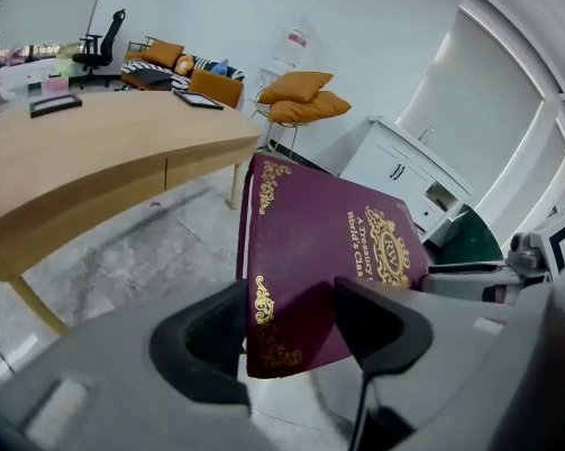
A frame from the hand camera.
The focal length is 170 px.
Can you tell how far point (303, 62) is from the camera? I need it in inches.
Roughly 46.0 inches from the viewpoint.
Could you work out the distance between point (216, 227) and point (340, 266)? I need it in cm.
I'd say 75.0 centimetres.
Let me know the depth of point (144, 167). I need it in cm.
Maybe 26.5 centimetres.
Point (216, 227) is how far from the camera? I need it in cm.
The depth is 77.8 centimetres.
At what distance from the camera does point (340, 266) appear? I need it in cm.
Somewhere near 11.6 centimetres.
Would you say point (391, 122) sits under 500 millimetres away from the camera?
No.
